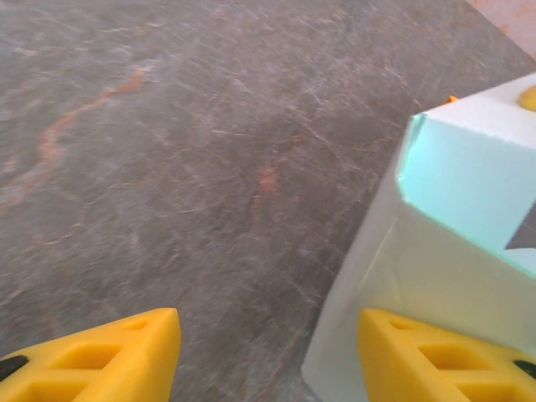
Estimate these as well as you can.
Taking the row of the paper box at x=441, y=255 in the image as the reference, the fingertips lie below it.
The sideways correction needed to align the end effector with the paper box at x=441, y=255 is 38 mm to the right.
